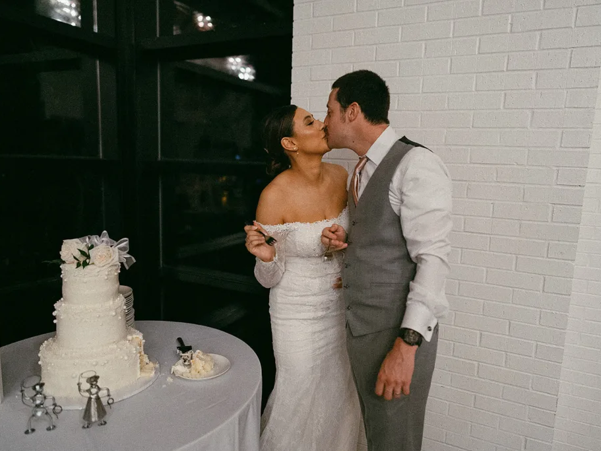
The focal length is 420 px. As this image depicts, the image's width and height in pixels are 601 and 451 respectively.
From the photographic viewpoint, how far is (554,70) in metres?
1.77

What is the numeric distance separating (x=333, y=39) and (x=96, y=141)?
1.75 meters

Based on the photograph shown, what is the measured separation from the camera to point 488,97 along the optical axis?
1.91 metres

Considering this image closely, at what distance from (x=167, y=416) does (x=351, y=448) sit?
1221 mm

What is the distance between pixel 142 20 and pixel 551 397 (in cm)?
331

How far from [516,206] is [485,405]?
3.28 feet

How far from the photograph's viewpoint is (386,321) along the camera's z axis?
5.12 feet

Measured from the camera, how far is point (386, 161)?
5.03 feet

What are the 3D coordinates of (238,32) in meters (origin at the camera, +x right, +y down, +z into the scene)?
(-0.37, -1.16, 2.55)

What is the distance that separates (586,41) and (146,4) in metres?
2.65

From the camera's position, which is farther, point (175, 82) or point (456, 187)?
point (175, 82)

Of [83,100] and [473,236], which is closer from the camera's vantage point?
[473,236]

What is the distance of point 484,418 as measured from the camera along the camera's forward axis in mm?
2091

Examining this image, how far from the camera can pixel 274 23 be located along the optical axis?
244 cm

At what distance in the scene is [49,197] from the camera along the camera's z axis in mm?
2601

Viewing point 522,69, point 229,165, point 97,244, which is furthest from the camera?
point 229,165

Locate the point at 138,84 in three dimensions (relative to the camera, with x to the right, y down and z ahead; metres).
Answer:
(-1.14, -0.99, 2.99)

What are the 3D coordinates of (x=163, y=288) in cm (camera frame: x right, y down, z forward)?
(-107, 49, 332)

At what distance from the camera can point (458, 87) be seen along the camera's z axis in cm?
196

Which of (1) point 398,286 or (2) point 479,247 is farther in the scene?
(2) point 479,247

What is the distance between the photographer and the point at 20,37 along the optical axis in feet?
7.81

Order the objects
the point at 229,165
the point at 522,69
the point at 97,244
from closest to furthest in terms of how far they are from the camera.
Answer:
the point at 97,244
the point at 522,69
the point at 229,165

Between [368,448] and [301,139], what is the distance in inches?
53.0
